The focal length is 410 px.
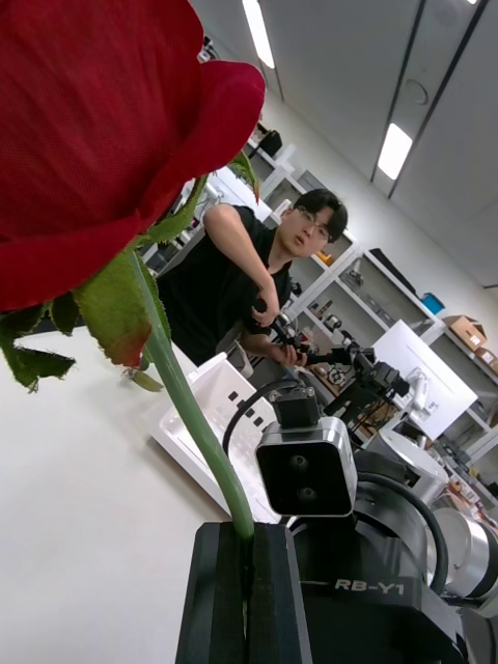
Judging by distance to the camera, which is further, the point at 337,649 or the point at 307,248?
the point at 307,248

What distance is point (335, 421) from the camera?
0.20 meters

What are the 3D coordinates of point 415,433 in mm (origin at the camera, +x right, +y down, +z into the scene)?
(1213, 727, 2914)

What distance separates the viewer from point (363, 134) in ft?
15.67

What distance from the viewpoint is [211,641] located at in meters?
0.08

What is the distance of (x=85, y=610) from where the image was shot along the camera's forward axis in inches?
14.19

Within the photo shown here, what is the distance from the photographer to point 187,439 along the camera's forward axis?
0.71 metres

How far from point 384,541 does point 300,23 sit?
4.87 meters

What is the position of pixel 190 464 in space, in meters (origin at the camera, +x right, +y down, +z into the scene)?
(-0.084, 0.198, 0.609)

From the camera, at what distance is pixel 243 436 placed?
848mm

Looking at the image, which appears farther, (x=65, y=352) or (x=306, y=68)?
(x=306, y=68)

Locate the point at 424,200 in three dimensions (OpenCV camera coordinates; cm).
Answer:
(215.6, -159.6, 489.9)

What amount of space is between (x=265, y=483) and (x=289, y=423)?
3.2 centimetres

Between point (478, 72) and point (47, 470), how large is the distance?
11.713ft

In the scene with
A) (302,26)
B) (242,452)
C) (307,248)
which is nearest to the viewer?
(242,452)

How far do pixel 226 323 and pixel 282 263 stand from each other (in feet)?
0.99

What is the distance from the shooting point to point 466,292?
5.55m

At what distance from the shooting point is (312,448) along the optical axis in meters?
0.19

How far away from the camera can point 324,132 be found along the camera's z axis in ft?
18.32

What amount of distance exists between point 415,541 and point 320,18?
455.3 centimetres

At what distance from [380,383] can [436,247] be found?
520.1cm

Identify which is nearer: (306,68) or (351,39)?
(351,39)

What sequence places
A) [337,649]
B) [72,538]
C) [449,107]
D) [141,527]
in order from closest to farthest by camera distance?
[337,649] < [72,538] < [141,527] < [449,107]
